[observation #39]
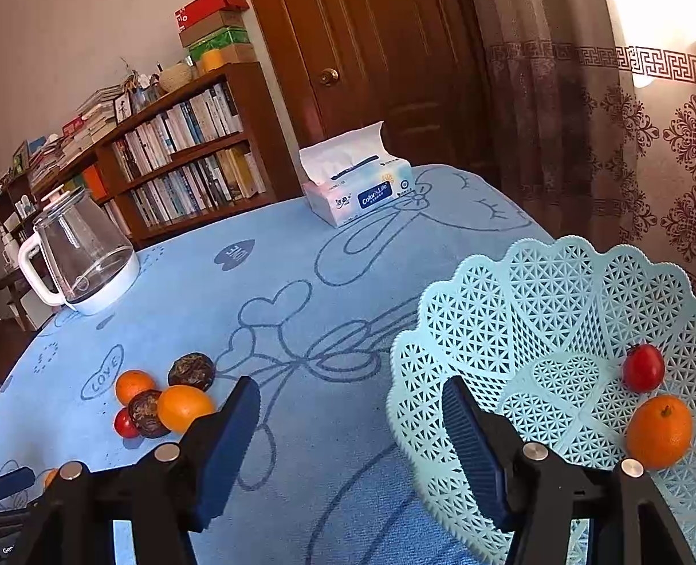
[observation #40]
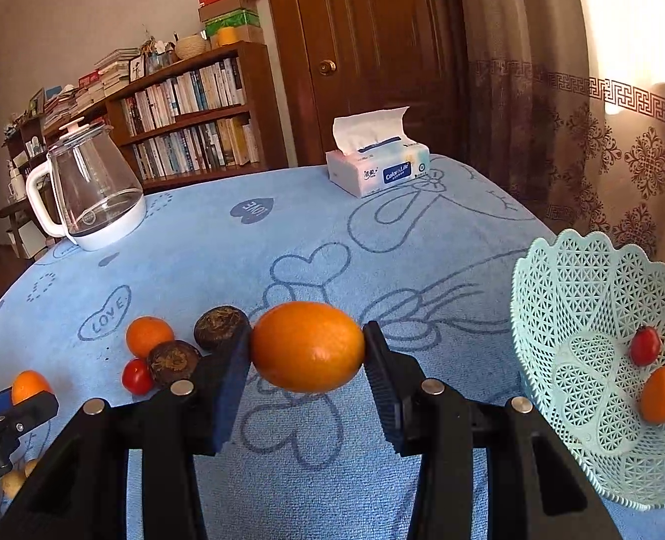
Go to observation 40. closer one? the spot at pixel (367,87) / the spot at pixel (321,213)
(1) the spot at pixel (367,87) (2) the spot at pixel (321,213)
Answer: 2
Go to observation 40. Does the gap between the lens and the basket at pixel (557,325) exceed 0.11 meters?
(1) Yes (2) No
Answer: 1
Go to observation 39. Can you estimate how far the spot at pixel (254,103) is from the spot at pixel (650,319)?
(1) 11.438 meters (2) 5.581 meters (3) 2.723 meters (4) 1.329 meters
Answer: 4
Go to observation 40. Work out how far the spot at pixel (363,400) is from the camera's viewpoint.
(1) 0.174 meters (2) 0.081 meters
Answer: 1
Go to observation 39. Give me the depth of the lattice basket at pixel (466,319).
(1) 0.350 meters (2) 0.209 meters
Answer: 2
